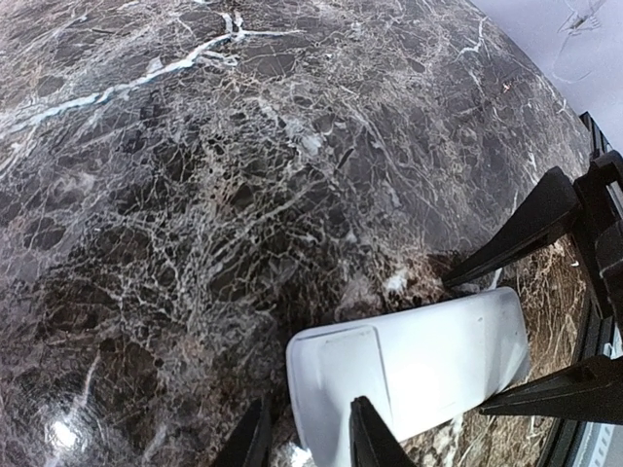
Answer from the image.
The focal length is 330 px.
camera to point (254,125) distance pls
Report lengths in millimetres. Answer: 158 millimetres.
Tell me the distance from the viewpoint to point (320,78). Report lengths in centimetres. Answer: 18.5 centimetres.
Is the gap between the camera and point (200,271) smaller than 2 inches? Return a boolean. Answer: False
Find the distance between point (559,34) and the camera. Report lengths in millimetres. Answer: 346 millimetres.
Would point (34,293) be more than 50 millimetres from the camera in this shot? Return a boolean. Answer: True
